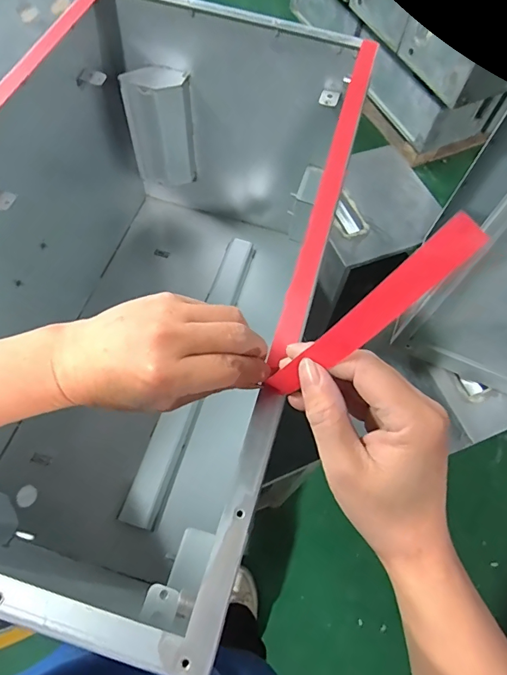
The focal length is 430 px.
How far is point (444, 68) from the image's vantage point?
130.8 centimetres

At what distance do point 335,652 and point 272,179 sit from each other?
113.2cm

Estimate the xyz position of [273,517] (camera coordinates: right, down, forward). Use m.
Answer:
(0.056, 0.490, 1.165)

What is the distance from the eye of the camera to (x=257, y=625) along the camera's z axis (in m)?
1.040

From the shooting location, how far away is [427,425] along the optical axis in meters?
0.189

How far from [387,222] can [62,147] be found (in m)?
0.723

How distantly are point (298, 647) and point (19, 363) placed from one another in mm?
1211

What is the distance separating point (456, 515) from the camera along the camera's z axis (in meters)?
1.285

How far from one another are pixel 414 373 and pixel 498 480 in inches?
25.18

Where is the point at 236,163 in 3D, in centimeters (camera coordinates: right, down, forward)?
(-2.5, -25.7, 63.2)

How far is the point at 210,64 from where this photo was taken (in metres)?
0.517

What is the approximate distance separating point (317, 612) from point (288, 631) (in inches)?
3.60

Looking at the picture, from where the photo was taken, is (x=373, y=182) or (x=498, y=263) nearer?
(x=498, y=263)

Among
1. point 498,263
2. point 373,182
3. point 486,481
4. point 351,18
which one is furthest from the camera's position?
point 351,18

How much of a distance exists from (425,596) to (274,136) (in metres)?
0.537

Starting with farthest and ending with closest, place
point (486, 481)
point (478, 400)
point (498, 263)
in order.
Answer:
point (486, 481), point (478, 400), point (498, 263)

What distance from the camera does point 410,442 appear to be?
18.8 centimetres

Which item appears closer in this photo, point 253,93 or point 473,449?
point 253,93

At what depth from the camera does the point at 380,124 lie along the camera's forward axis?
6.550ft

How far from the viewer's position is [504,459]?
129.6cm

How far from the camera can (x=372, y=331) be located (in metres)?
0.190

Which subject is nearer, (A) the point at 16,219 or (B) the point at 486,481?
(A) the point at 16,219

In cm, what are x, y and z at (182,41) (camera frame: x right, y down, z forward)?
(-8.3, -34.6, 49.9)
